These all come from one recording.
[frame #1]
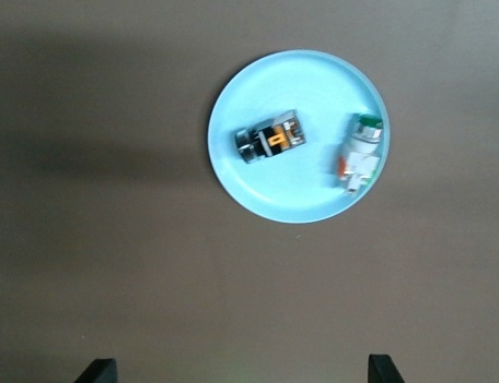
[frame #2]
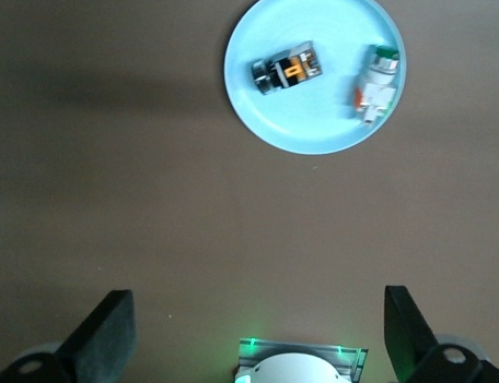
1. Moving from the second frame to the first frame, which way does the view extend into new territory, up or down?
Up.
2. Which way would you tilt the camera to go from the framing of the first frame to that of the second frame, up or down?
Down.
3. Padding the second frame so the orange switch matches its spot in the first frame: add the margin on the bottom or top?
Top.
